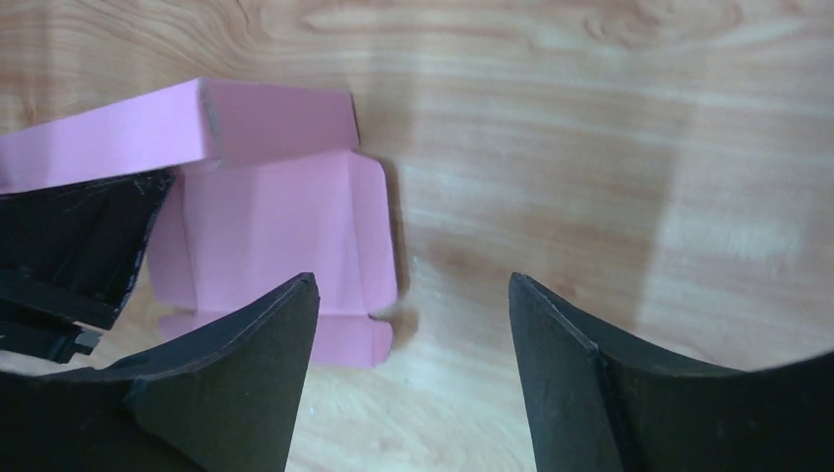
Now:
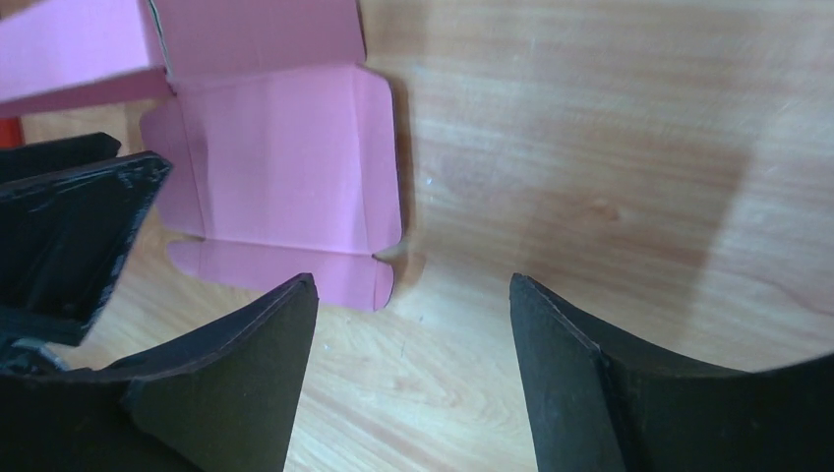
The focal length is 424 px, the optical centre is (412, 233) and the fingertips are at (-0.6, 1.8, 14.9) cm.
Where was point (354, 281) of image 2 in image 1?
[349, 340]
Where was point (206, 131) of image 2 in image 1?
[202, 215]
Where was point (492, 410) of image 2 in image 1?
[471, 466]
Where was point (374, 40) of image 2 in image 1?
[368, 140]
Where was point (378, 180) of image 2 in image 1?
[373, 244]
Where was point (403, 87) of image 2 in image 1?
[395, 178]
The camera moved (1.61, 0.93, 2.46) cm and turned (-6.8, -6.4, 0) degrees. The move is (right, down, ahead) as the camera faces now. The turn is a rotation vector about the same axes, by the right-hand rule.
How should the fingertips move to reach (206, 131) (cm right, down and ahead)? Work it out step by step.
In image 1: (202, 215)
Lens distortion: small
Corrected for the turn = (202, 215) rotated by (6.8, 6.4, 0) degrees = (256, 166)
Parallax in x = 256 - 206 = 50 px
Pixels from centre = 256 - 412 = -156 px
Depth = (focal length * move right - pixels from centre * move ahead) / parallax = (424 * 1.61 - (-156) * 2.46) / 50 = (682.64 - (-383.76)) / 50 = 1066.4 / 50 = 21.3 cm
Right of the camera = (x - centre x) * depth / focal length = (206 - 412) * 21.3 / 424 = -10.3 cm
Down from the camera = (y - centre y) * depth / focal length = (131 - 233) * 21.3 / 424 = -5.1 cm
Offset = (right, down, depth) - fingertips = (-10.3, -5.1, 21.3) - (-0.6, 1.8, 14.9) = (-9.7, -6.9, 6.4) cm
Would closing now pinch that exact spot? no
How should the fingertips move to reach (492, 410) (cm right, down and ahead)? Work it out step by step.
In image 1: (471, 466)
Lens distortion: small
Corrected for the turn = (471, 466) rotated by (6.8, 6.4, 0) degrees = (516, 408)
Parallax in x = 516 - 492 = 24 px
Pixels from centre = 516 - 412 = 104 px
Depth = (focal length * move right - pixels from centre * move ahead) / parallax = (424 * 1.61 - 104 * 2.46) / 24 = (682.64 - 255.84) / 24 = 426.8 / 24 = 17.8 cm
Right of the camera = (x - centre x) * depth / focal length = (492 - 412) * 17.8 / 424 = 3.4 cm
Down from the camera = (y - centre y) * depth / focal length = (410 - 233) * 17.8 / 424 = 7.4 cm
Offset = (right, down, depth) - fingertips = (3.4, 7.4, 17.8) - (-0.6, 1.8, 14.9) = (4.0, 5.6, 2.9) cm
Would closing now pinch that exact spot? no
